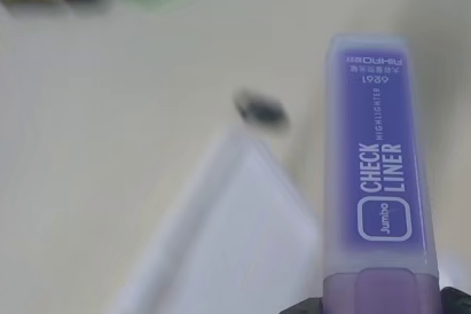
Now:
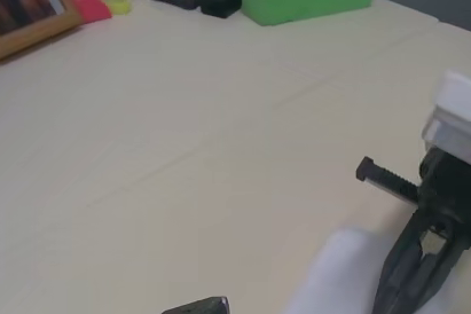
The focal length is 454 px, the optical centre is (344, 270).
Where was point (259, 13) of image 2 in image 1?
out of view
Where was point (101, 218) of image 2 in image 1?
[79, 293]
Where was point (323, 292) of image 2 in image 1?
hidden
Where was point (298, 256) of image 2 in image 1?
[301, 265]
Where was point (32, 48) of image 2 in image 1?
out of view
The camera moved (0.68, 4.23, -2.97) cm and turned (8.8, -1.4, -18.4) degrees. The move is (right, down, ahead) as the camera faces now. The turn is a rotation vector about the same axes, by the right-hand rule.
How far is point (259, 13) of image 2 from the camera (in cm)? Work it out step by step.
Same point in image 1: out of view, so can't triangulate
Estimated depth ≈ 57.7 cm
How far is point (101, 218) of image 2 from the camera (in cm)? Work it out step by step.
Same point in image 1: (79, 293)
Lens distortion: small
Without the rotation = (79, 293) rotated by (-8.8, 1.4, 18.4) degrees = (87, 279)
Shift in y = 279 - 218 = 61 px
Pixels from centre = 279 - 270 = 9 px
Depth = (focal length · move down - pixels from centre · move ahead) / shift = (454 · 4.23 - 9 · (-2.97)) / 61 = (1920.42 - (-26.73)) / 61 = 1947.15 / 61 = 31.9 cm
